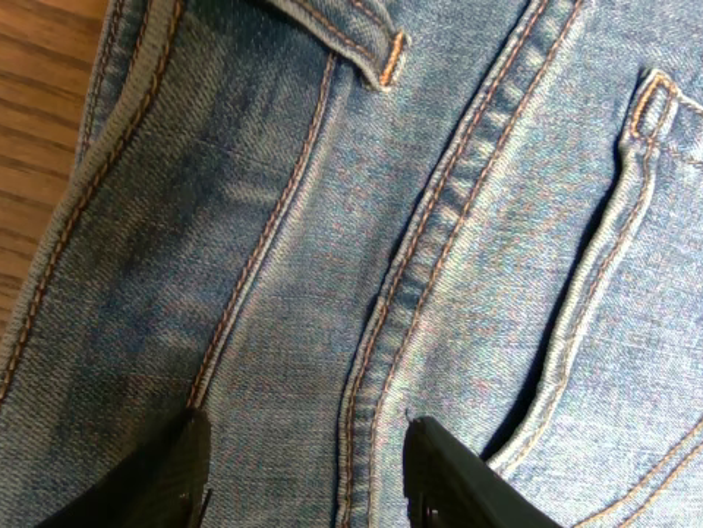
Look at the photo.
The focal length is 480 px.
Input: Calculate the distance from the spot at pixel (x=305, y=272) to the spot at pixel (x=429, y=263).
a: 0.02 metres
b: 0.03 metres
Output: b: 0.03 metres
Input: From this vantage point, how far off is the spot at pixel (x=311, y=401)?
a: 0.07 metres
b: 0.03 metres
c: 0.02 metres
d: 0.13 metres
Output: d: 0.13 metres
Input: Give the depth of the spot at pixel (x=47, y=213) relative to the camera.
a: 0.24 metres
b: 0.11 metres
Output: b: 0.11 metres
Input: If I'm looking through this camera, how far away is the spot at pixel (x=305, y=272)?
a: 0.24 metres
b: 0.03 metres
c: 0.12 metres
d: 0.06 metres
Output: c: 0.12 metres
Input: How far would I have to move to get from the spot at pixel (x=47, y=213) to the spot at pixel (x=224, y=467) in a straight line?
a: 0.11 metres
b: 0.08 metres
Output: b: 0.08 metres
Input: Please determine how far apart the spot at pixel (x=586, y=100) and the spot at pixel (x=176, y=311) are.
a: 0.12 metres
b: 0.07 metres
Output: a: 0.12 metres
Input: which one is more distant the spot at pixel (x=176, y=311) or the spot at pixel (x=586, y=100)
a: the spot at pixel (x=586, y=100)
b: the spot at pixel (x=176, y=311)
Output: a: the spot at pixel (x=586, y=100)
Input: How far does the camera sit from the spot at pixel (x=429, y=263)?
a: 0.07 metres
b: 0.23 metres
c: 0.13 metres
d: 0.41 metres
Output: c: 0.13 metres
